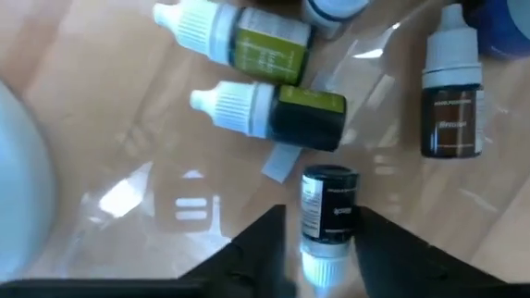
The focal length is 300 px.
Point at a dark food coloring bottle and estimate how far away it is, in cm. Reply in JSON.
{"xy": [327, 205], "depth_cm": 9.4}
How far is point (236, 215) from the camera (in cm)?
12.5
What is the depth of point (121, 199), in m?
0.12
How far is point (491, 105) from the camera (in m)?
0.12
